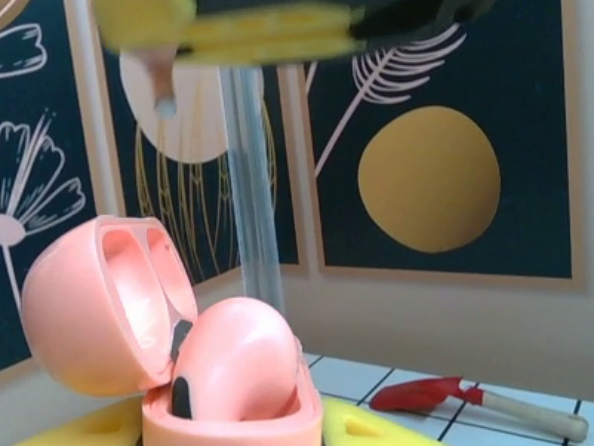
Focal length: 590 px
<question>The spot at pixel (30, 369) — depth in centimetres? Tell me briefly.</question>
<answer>The depth is 57.0 centimeters.</answer>
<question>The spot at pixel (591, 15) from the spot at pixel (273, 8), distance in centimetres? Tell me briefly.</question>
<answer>I'd say 60.9 centimeters.</answer>
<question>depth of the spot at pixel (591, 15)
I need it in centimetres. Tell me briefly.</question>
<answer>Maybe 62.4 centimeters.</answer>
